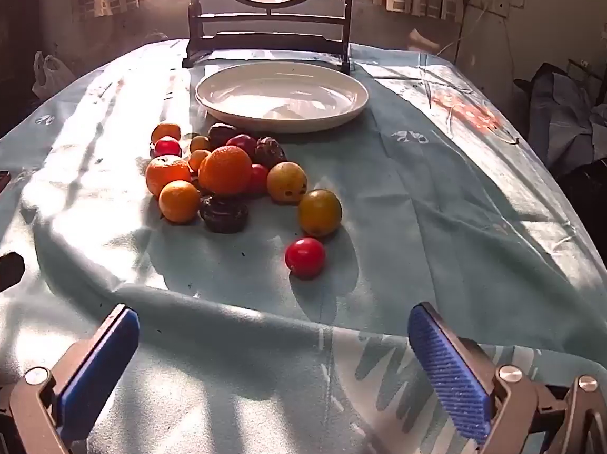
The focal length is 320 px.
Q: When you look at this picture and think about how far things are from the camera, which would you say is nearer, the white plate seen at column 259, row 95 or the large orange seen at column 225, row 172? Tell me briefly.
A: The large orange is in front.
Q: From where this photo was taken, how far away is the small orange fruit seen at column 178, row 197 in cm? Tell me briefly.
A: Depth: 27.4 cm.
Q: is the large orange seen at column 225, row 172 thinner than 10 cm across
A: yes
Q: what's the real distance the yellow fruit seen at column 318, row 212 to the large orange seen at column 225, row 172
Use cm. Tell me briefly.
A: approx 8.5 cm
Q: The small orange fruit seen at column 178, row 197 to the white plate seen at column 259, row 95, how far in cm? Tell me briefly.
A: roughly 28.7 cm
